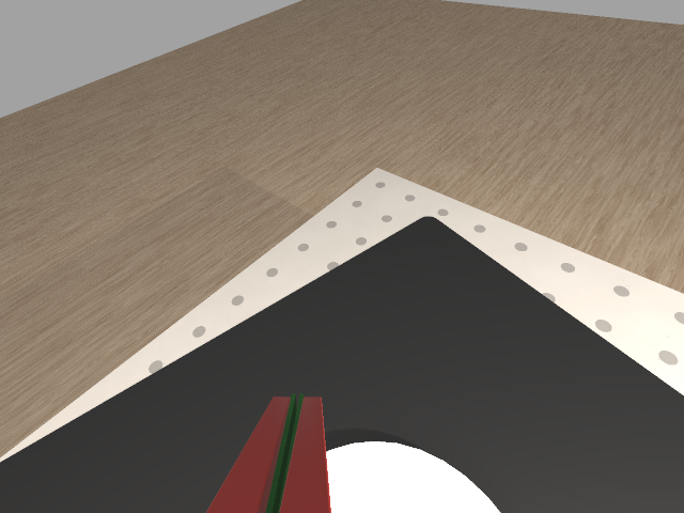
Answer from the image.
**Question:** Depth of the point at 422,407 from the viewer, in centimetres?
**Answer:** Around 34.3 centimetres.

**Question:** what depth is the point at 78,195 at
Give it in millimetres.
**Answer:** Around 2311 millimetres.

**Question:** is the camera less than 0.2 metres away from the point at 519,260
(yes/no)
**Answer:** No.

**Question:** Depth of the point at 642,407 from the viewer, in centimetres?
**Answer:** Around 32.4 centimetres.

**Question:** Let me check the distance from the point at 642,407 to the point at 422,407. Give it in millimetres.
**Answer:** Around 191 millimetres.

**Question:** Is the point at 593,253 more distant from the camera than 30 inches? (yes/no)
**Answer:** Yes.

